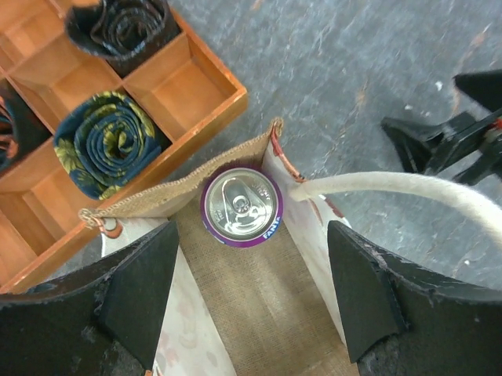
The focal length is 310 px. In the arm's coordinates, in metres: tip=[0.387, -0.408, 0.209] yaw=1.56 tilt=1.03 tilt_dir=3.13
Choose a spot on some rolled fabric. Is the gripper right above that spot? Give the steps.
Rolled fabric: at (106, 145)
Going straight down, the gripper lands at: (252, 229)
Error right in the image ≈ -0.146 m
Error up in the image ≈ 0.086 m
Image right, in the arm's axes = (cos(yaw), sin(yaw)) = (cos(1.56), sin(1.56)) = (0.011, 1.000)
Image up, in the arm's axes = (-sin(yaw), cos(yaw)) = (-1.000, 0.011)
Move = error right × image right + error up × image up = -0.146 × (0.011, 1.000) + 0.086 × (-1.000, 0.011) = (-0.088, -0.145) m
Target = tip + move = (0.387, -0.408) + (-0.088, -0.145) = (0.299, -0.553) m
Length of the move = √((-0.088)² + (-0.145)²) = 0.170 m
Lined up (within 0.02 m)? 0.170 ≥ 0.02, so no
